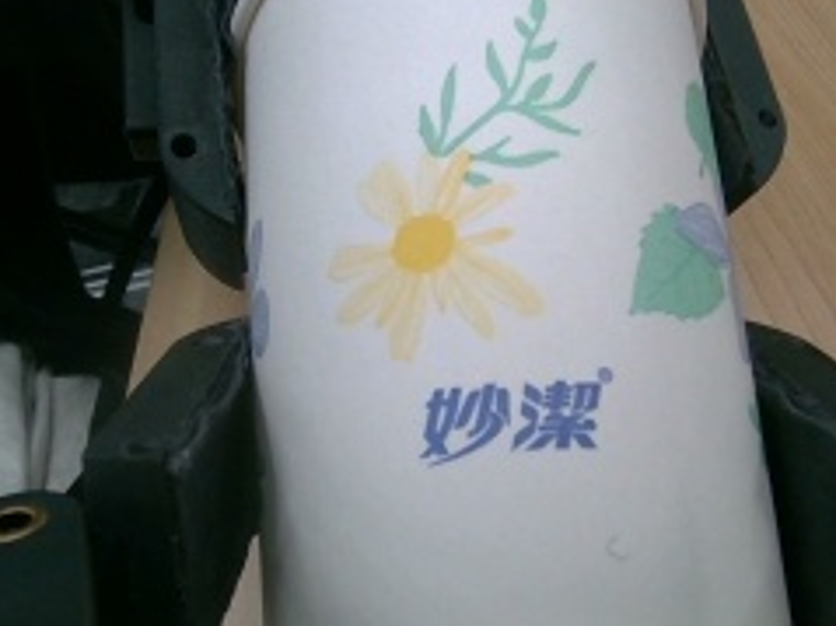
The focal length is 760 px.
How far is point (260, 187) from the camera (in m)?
0.093
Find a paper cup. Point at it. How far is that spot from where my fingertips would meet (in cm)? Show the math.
Where the fingertips would meet: pixel (482, 375), depth: about 11.2 cm
Paper cup: pixel (522, 540), depth: about 7.2 cm
Ahead = object depth - fingertip depth = 7.2 - 11.2 = -4.0 cm
Right of the fingertips: about 0.1 cm
Down from the fingertips: about 1.3 cm
Straight-line distance = sqrt(ahead^2 + right^2 + down^2) = sqrt((-4.0)^2 + 0.1^2 + 1.3^2) = 4.2 cm
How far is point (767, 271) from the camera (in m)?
0.263
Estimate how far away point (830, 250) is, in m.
0.264
